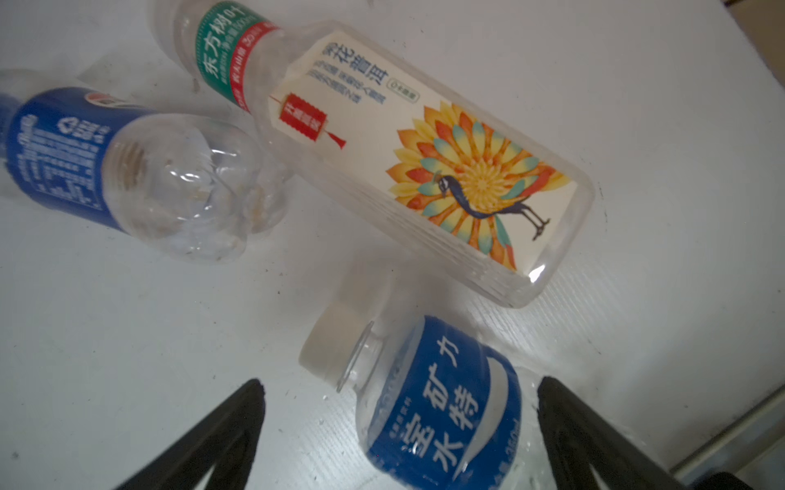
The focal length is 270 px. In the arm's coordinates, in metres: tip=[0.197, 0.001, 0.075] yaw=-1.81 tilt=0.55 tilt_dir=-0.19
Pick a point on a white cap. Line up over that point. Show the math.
White cap: pixel (336, 334)
Spot straight below the gripper: (401, 382)
Error right in the image ≈ -0.040 m
Error up in the image ≈ 0.004 m
Image right, in the arm's axes = (cos(yaw), sin(yaw)) = (cos(-1.81), sin(-1.81)) = (-0.237, -0.972)
Image up, in the arm's axes = (-sin(yaw), cos(yaw)) = (0.972, -0.237)
Move = error right * image right + error up * image up = -0.040 * (-0.237, -0.972) + 0.004 * (0.972, -0.237) = (0.013, 0.038) m
Target = tip + move = (0.197, 0.001) + (0.013, 0.038) = (0.210, 0.039) m
Distance to move = sqrt(0.013^2 + 0.038^2) = 0.040 m
Already lined up (within 0.02 m)? 0.040 >= 0.02, so no
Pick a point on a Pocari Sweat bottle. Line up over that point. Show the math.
Pocari Sweat bottle: pixel (448, 429)
Spot straight below the gripper: (401, 382)
Error right in the image ≈ 0.018 m
Error up in the image ≈ -0.014 m
Image right, in the arm's axes = (cos(yaw), sin(yaw)) = (cos(-1.81), sin(-1.81)) = (-0.237, -0.972)
Image up, in the arm's axes = (-sin(yaw), cos(yaw)) = (0.972, -0.237)
Move = error right * image right + error up * image up = 0.018 * (-0.237, -0.972) + (-0.014) * (0.972, -0.237) = (-0.018, -0.014) m
Target = tip + move = (0.197, 0.001) + (-0.018, -0.014) = (0.179, -0.013) m
Distance to move = sqrt((-0.018)^2 + (-0.014)^2) = 0.023 m
Already lined up (within 0.02 m)? 0.023 >= 0.02, so no
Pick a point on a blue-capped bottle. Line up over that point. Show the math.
Blue-capped bottle: pixel (170, 177)
Spot straight below the gripper: (401, 382)
Error right in the image ≈ -0.097 m
Error up in the image ≈ 0.075 m
Image right, in the arm's axes = (cos(yaw), sin(yaw)) = (cos(-1.81), sin(-1.81)) = (-0.237, -0.972)
Image up, in the arm's axes = (-sin(yaw), cos(yaw)) = (0.972, -0.237)
Move = error right * image right + error up * image up = -0.097 * (-0.237, -0.972) + 0.075 * (0.972, -0.237) = (0.096, 0.077) m
Target = tip + move = (0.197, 0.001) + (0.096, 0.077) = (0.293, 0.078) m
Distance to move = sqrt(0.096^2 + 0.077^2) = 0.123 m
Already lined up (within 0.02 m)? 0.123 >= 0.02, so no
